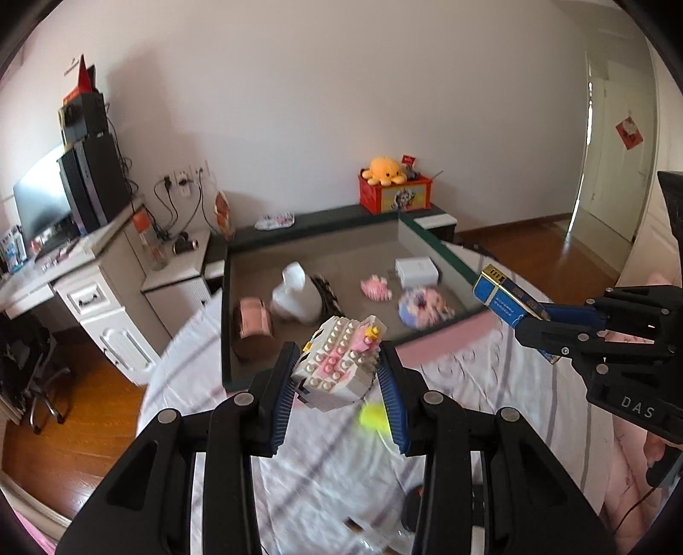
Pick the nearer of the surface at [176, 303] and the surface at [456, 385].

The surface at [456, 385]

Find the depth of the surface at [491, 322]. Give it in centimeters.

~25.5 cm

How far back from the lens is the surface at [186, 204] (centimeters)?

~109.1 cm

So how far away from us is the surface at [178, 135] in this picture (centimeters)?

~90.2 cm

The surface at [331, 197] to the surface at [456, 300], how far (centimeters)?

~113.3 cm

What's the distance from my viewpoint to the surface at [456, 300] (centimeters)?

~31.2 cm

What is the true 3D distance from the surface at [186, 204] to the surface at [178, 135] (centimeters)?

~34.7 cm

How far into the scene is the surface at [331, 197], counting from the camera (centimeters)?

~132.9 cm

